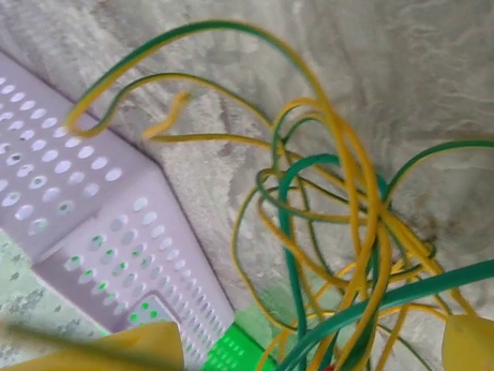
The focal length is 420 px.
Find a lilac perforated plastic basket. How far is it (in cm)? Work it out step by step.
Pixel: (90, 208)
Edge pixels: (33, 262), (125, 143)
Span in the image = √((125 - 33)² + (262 - 143)²) = 150 px
True span ≈ 8.4 cm
Distance = focal length × true span / span in the image = 420 × 8.4 / 150 = 23.5 cm
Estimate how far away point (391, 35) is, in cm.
8.0
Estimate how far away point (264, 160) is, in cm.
15.2
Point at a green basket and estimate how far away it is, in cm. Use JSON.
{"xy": [236, 353], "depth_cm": 44.8}
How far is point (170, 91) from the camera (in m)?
0.166
